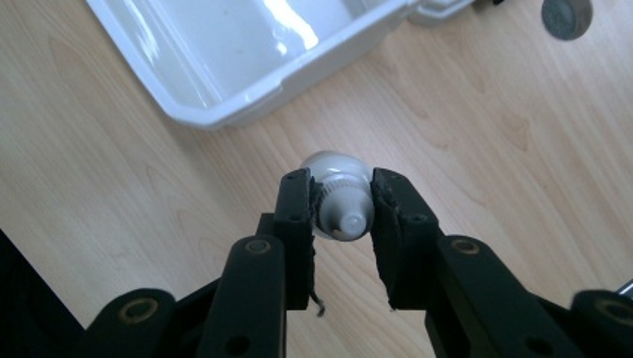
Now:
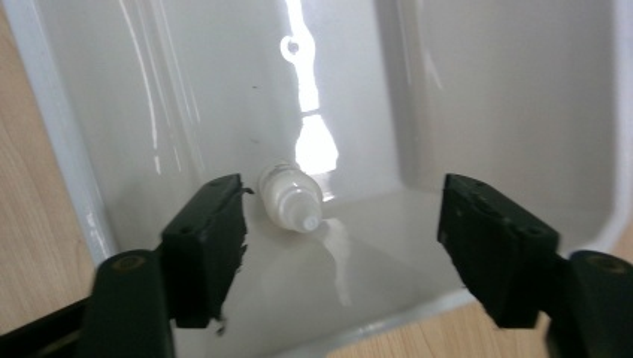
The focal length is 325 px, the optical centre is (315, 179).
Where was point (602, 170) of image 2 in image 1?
out of view
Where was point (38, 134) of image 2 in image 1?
[98, 98]
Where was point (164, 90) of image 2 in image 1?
[166, 37]
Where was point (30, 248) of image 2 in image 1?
[118, 179]
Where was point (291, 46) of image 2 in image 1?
out of view
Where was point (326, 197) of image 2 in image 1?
hidden
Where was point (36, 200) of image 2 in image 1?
[111, 144]
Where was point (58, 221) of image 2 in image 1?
[129, 155]
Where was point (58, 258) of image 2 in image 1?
[138, 182]
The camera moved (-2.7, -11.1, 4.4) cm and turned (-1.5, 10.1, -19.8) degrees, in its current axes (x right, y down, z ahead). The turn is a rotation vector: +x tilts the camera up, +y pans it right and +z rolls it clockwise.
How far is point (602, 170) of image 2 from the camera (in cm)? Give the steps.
In image 1: out of view, so can't triangulate
Depth by eye ≈ 12.3 cm
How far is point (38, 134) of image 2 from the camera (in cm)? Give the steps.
In image 1: (98, 98)
Lens distortion: small
Without the rotation = (98, 98) rotated by (1.5, -10.1, 19.8) degrees = (52, -13)
Parallax in y = -13 - 134 = -147 px
Pixels from centre = -13 - 179 = -192 px
Depth = (focal length × move down - pixels from centre × move ahead) / parallax = (325 × (-11.1) - (-192) × 4.4) / (-147) = (-3607.5 - (-844.8)) / (-147) = -2762.7 / (-147) = 18.8 cm
